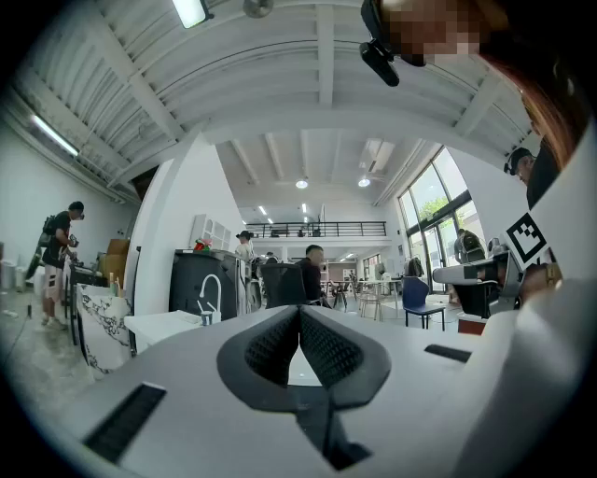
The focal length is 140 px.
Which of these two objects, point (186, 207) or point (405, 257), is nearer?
point (186, 207)

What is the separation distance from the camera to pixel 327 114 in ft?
3.79

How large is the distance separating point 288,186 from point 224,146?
391.4cm

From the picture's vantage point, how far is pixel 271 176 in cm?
738.8

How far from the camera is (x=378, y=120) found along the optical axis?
1.14 m

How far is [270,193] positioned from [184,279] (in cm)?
720.0

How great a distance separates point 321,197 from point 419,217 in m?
4.86

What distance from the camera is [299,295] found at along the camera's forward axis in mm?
1262

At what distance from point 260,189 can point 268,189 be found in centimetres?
44.4

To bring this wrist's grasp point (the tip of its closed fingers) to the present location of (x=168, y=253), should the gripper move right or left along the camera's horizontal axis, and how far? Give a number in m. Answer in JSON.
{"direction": "left", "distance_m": 1.208}

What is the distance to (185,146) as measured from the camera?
1171 mm

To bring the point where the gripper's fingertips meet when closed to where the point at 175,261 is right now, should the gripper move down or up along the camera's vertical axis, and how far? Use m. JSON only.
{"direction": "down", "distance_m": 0.173}

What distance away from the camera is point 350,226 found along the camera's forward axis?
7.12m

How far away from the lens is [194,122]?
4.196ft

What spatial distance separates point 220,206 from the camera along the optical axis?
3090mm

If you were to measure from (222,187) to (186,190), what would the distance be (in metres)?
2.21

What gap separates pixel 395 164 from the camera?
5.06 metres

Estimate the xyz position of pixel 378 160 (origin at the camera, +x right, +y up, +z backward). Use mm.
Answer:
(3548, 3464, -5297)

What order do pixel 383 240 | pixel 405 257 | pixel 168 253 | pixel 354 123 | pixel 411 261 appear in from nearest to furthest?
pixel 168 253, pixel 354 123, pixel 411 261, pixel 405 257, pixel 383 240

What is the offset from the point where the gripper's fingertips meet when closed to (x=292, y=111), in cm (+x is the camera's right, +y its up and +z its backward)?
(-6.4, 133.3, -103.3)

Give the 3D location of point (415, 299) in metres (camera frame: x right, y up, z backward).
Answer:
(1.585, -0.823, -1.495)

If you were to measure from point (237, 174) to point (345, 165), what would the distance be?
5.46 m

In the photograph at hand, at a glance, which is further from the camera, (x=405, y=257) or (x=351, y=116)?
(x=405, y=257)

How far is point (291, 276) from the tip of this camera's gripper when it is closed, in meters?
1.19

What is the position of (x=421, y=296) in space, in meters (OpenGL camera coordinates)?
(1.694, -0.801, -1.499)

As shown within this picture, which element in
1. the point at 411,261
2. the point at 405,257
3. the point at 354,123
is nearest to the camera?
the point at 354,123
